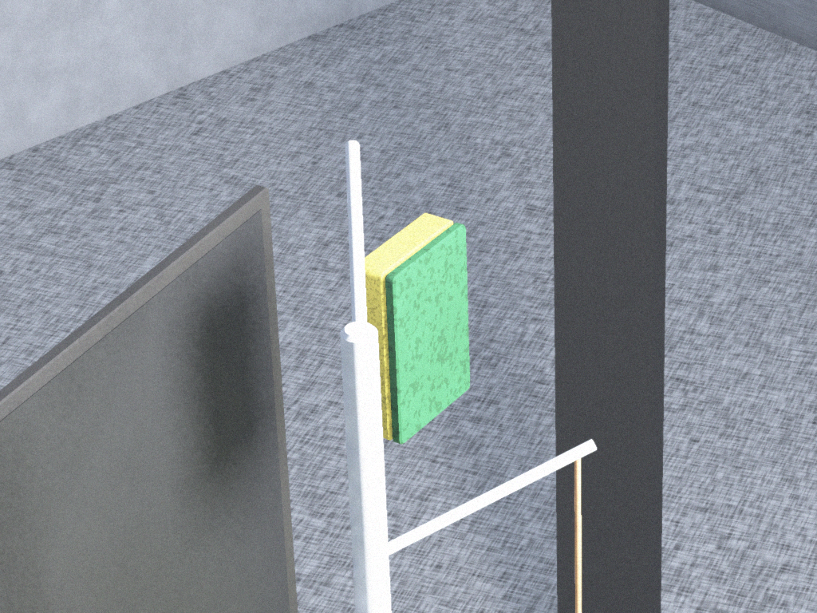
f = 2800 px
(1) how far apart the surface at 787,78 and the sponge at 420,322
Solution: 10.7ft
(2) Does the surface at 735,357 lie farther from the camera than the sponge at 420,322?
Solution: yep
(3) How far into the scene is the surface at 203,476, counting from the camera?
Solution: 4.9ft
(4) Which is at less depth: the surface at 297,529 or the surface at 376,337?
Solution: the surface at 376,337
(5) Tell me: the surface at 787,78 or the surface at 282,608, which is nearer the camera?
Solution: the surface at 282,608
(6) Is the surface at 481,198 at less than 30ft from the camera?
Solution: yep
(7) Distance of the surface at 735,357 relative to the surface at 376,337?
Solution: 8.8ft
